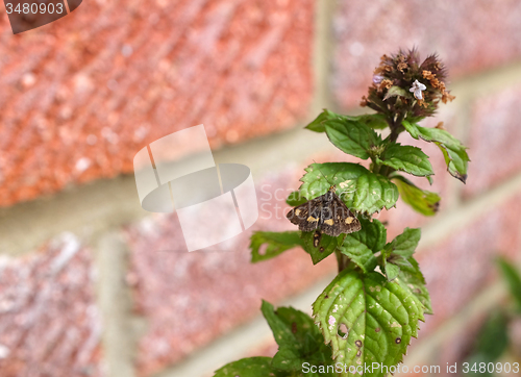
How much distance lies between the green leaf at (x=350, y=185) and the spot at pixel (x=395, y=154), point to point? Use a full sentence. -> As the crow flies, the green leaf at (x=350, y=185) to the spot at pixel (x=395, y=154) is 1.8 centimetres.
I'm wondering how far the dried flower head at (x=407, y=85) is from the moth at (x=324, y=217). Use a full sentence. -> The straight-line distance between the moth at (x=324, y=217) and the dried flower head at (x=407, y=85) is 4.3 centimetres.
What's the z-distance of the moth at (x=324, y=217) from the camera? Use a full sentence. -> The z-distance from the camera to the moth at (x=324, y=217) is 14.9 centimetres.
how far the spot at pixel (x=327, y=311) from the spot at pixel (x=25, y=21)
Use a full sentence. -> The spot at pixel (x=25, y=21) lies at a distance from the spot at pixel (x=327, y=311) of about 14.8 centimetres.
the spot at pixel (x=52, y=17) or the green leaf at (x=350, y=185) nearer to camera
Use a full sentence. -> The nearer to the camera, of the spot at pixel (x=52, y=17) and the green leaf at (x=350, y=185), is the green leaf at (x=350, y=185).
Camera-to-dried flower head at (x=407, y=85) range? Use a full sentence. -> The depth at the dried flower head at (x=407, y=85) is 16.6 centimetres.
Given the spot at pixel (x=395, y=154) and the spot at pixel (x=25, y=21), return the one farther from the camera. Use a full sentence. -> Between the spot at pixel (x=395, y=154) and the spot at pixel (x=25, y=21), the more distant from the lens is the spot at pixel (x=25, y=21).
